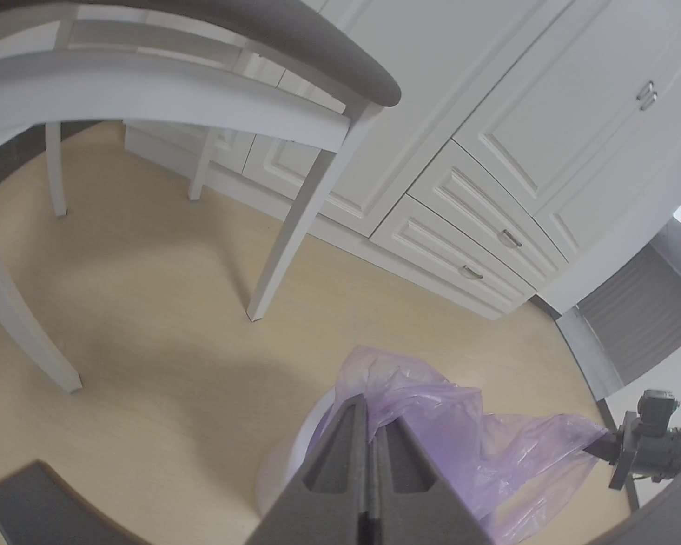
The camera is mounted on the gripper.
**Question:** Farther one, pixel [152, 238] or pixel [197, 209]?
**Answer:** pixel [197, 209]

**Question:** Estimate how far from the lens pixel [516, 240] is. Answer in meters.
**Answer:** 0.672m

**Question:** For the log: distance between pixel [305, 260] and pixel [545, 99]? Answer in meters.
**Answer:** 0.760m

